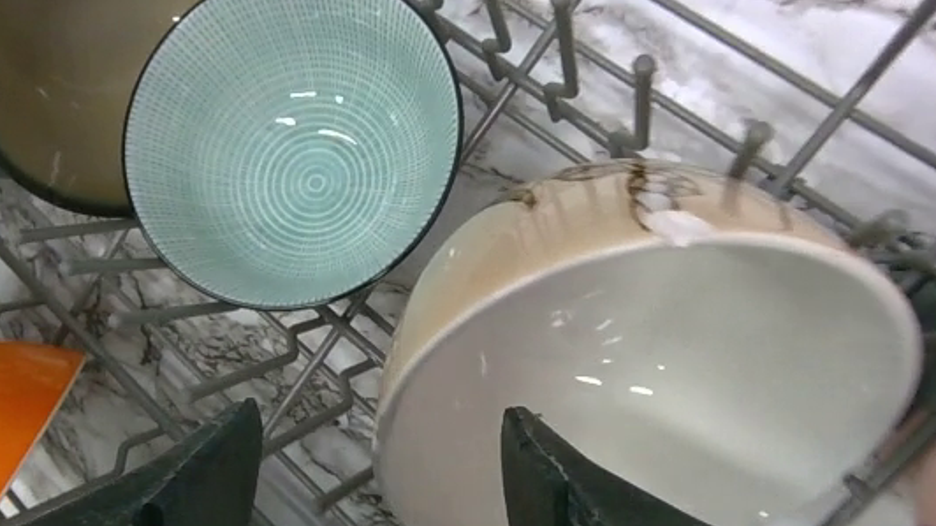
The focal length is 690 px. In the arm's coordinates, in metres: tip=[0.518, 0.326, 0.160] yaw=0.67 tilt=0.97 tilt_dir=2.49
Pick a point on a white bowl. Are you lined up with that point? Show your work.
White bowl: pixel (690, 328)
Where the gripper would land if lowered vertically: (509, 398)
Gap right in the picture ≈ 0.065 m
Gap up in the picture ≈ 0.020 m
Picture right, in the arm's axes = (cos(yaw), sin(yaw)) = (cos(0.67), sin(0.67)) = (0.784, 0.621)
Picture up, in the arm's axes = (-sin(yaw), cos(yaw)) = (-0.621, 0.784)
Move = gap right × picture right + gap up × picture up = 0.065 × (0.784, 0.621) + 0.020 × (-0.621, 0.784) = (0.039, 0.056) m
New position = tip + move = (0.518, 0.326) + (0.039, 0.056) = (0.557, 0.382) m
Distance to move = √(0.039² + 0.056²) = 0.068 m
Lined up (within 0.02 m)? 0.068 ≥ 0.02, so no
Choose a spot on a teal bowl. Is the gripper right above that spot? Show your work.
Teal bowl: pixel (291, 152)
Where the gripper would land if lowered vertically: (509, 398)
Gap right in the picture ≈ -0.069 m
Gap up in the picture ≈ 0.093 m
Picture right, in the arm's axes = (cos(yaw), sin(yaw)) = (cos(0.67), sin(0.67)) = (0.784, 0.621)
Picture up, in the arm's axes = (-sin(yaw), cos(yaw)) = (-0.621, 0.784)
Move = gap right × picture right + gap up × picture up = -0.069 × (0.784, 0.621) + 0.093 × (-0.621, 0.784) = (-0.112, 0.030) m
New position = tip + move = (0.518, 0.326) + (-0.112, 0.030) = (0.406, 0.356) m
Distance to move = √((-0.112)² + 0.030²) = 0.116 m
Lined up (within 0.02 m)? 0.116 ≥ 0.02, so no
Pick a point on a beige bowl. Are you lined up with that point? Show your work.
Beige bowl: pixel (25, 80)
Where the gripper would land if lowered vertically: (509, 398)
Gap right in the picture ≈ -0.118 m
Gap up in the picture ≈ 0.100 m
Picture right, in the arm's axes = (cos(yaw), sin(yaw)) = (cos(0.67), sin(0.67)) = (0.784, 0.621)
Picture up, in the arm's axes = (-sin(yaw), cos(yaw)) = (-0.621, 0.784)
Move = gap right × picture right + gap up × picture up = -0.118 × (0.784, 0.621) + 0.100 × (-0.621, 0.784) = (-0.155, 0.005) m
New position = tip + move = (0.518, 0.326) + (-0.155, 0.005) = (0.363, 0.331) m
Distance to move = √((-0.155)² + 0.005²) = 0.155 m
Lined up (within 0.02 m)? 0.155 ≥ 0.02, so no
